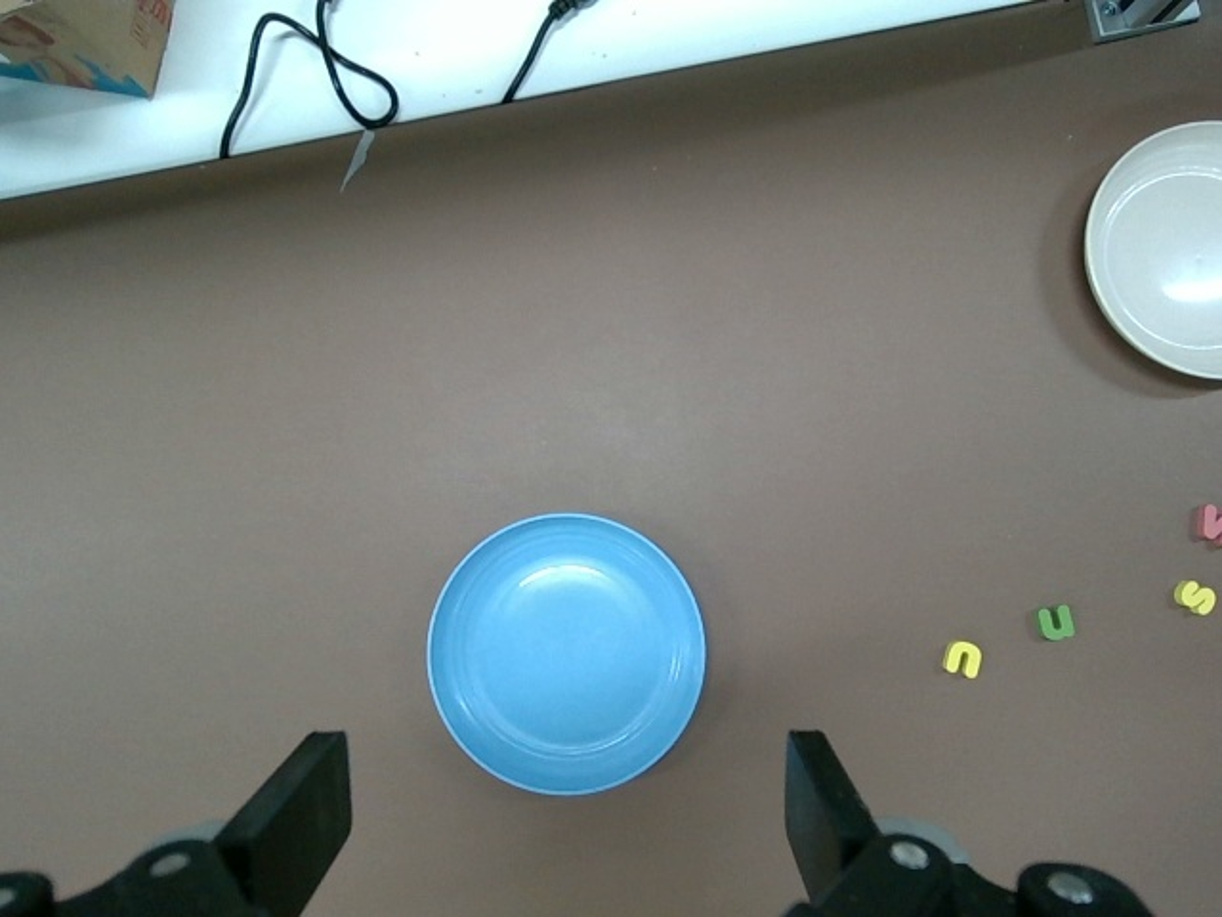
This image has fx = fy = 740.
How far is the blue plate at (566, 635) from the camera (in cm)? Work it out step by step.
Actual size: about 19.7 cm
Edges: (566, 514), (566, 793)
Apparent size = 793 - 514 = 279 px
Distance from the camera = focal length * actual size / apparent size = 740 * 19.7 / 279 = 52.3 cm
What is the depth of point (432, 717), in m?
0.543
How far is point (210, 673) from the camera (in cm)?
54.8
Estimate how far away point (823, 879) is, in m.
0.119
